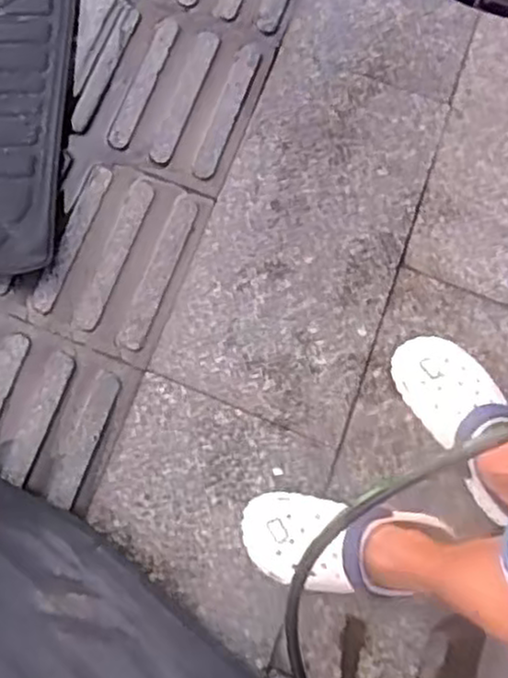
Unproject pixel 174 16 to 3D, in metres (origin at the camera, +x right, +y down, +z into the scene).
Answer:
(-0.135, -0.553, 1.172)

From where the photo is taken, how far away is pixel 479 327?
3.827ft

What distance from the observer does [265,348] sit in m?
1.112

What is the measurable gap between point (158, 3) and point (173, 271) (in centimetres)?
47.8

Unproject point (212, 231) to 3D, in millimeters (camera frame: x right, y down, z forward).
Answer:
(-69, -171, 1136)

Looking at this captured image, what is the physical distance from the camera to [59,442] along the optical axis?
104.3 cm

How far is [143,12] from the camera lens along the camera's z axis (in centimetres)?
116.5

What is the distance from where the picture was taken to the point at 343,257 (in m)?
1.150

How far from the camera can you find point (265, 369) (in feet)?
3.636

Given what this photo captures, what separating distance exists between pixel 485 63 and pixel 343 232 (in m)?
0.383

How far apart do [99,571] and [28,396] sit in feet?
0.851

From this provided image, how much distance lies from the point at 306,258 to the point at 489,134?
37.2 centimetres

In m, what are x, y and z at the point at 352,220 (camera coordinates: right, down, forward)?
(0.149, -0.190, 1.165)

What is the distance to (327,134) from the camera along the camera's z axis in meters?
1.186

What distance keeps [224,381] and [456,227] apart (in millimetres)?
441

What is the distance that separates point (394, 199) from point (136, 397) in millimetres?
514

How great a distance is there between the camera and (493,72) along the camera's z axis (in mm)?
1227

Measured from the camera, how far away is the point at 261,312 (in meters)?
1.123
